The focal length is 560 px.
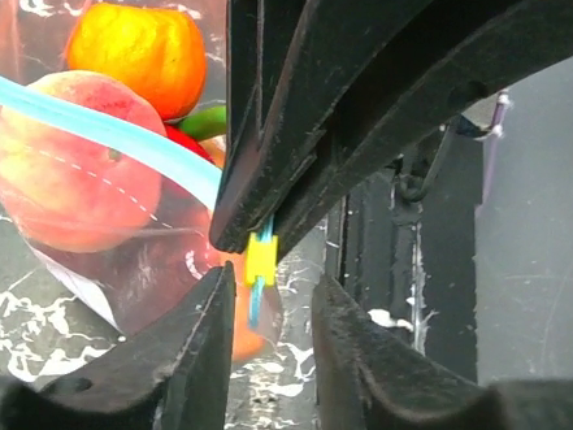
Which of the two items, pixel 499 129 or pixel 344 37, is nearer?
pixel 344 37

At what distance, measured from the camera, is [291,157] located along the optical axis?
0.14 meters

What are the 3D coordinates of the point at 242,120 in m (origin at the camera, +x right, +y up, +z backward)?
(-0.013, 0.028, -0.164)

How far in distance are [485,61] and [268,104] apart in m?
0.05

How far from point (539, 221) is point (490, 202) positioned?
0.172 feet

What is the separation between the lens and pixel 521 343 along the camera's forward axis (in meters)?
0.47

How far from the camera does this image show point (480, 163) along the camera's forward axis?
0.52 meters

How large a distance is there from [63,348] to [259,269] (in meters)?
0.28

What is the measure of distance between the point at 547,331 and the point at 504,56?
0.43 meters

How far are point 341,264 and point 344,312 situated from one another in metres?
0.35

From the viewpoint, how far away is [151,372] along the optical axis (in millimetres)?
82

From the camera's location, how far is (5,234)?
39.4 cm

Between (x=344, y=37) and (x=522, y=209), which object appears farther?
(x=522, y=209)

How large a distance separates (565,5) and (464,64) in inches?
0.88

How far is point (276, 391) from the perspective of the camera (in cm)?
40.9

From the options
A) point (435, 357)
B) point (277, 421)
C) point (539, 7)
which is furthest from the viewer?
point (435, 357)

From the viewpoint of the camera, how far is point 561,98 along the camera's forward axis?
57.3cm

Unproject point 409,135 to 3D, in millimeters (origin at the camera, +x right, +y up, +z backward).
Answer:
(29, 19, -135)

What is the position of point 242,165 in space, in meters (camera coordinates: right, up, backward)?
(-0.012, 0.013, -0.154)

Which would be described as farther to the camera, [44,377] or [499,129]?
[499,129]

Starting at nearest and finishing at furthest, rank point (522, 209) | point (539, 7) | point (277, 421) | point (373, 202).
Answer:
1. point (539, 7)
2. point (277, 421)
3. point (373, 202)
4. point (522, 209)

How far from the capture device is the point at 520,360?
468 mm

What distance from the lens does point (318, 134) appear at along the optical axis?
135 millimetres
